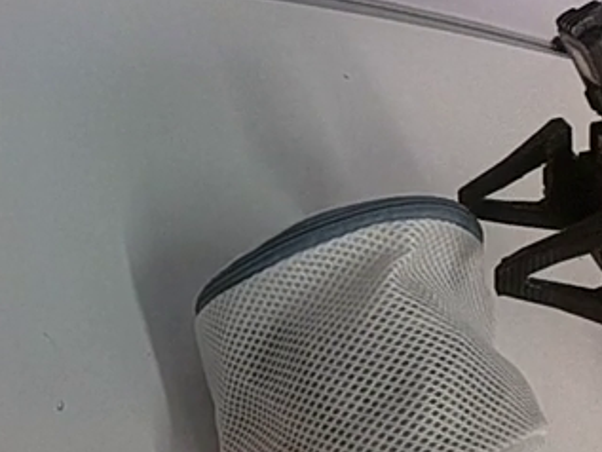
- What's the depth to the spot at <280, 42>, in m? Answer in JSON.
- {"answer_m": 0.580}
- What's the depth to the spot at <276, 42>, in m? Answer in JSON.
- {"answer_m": 0.578}
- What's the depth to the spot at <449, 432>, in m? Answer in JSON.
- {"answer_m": 0.252}
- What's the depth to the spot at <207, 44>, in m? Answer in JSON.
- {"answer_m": 0.535}
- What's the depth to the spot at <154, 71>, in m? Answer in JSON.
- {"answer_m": 0.490}
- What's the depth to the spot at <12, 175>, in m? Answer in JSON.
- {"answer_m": 0.383}
